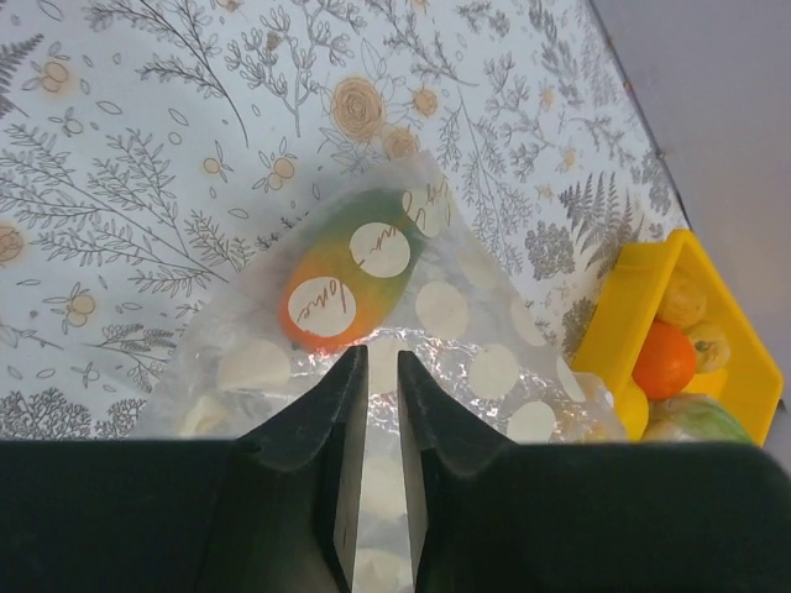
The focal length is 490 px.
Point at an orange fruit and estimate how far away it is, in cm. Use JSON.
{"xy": [665, 363], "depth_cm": 44.3}
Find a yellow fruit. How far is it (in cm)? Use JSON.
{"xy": [682, 308], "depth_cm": 46.0}
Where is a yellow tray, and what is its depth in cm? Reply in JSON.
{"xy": [748, 386], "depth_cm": 65.0}
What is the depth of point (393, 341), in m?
0.223
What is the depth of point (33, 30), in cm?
21.7
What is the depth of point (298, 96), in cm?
28.8
